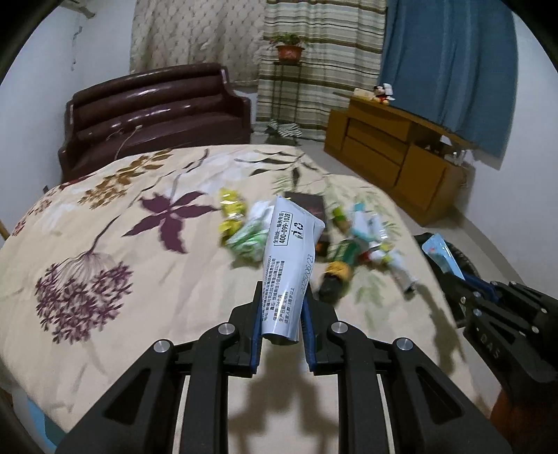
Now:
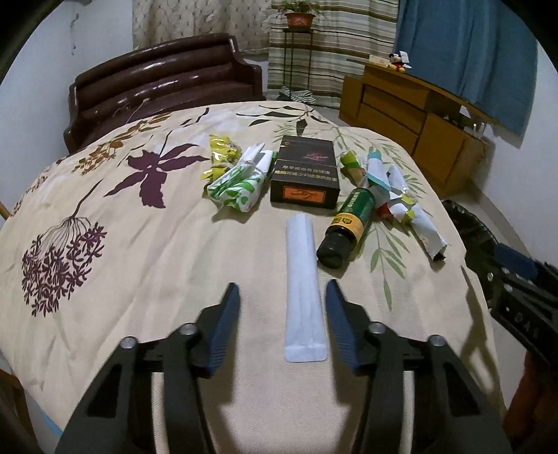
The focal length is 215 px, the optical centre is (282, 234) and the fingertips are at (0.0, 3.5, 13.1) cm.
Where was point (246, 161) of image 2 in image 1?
[257, 218]
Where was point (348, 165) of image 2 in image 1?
[337, 218]
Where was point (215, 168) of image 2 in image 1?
[228, 221]
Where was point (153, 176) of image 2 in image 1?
[170, 222]
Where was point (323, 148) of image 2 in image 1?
[316, 205]
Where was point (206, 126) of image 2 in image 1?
[212, 174]
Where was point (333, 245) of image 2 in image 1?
[329, 287]
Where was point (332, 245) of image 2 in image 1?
[328, 287]
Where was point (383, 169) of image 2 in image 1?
[366, 219]
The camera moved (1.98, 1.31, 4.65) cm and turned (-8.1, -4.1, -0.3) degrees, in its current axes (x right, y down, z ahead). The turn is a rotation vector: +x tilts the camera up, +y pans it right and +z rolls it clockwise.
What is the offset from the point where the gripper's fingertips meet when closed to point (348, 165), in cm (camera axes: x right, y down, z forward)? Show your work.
In image 1: (337, 218)
Lens distortion: too large to triangulate
Depth by eye ≈ 19.7 cm
Right of the camera ≈ 6.5 cm
Down from the camera ≈ -6.8 cm
From the fingertips = (right, down, depth) - fingertips = (6.5, -6.8, 19.7) - (0.0, 3.5, 13.1) = (6.5, -10.3, 6.6) cm
Between the fingers? no
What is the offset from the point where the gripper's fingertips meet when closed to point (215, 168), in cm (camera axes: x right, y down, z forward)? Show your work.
In image 1: (228, 221)
Lens distortion: too large to triangulate
Depth by eye ≈ 17.8 cm
Right of the camera ≈ -6.0 cm
Down from the camera ≈ -5.9 cm
From the fingertips = (right, down, depth) - fingertips = (-6.0, -5.9, 17.8) - (0.0, 3.5, 13.1) = (-6.0, -9.4, 4.7) cm
Between the fingers? no
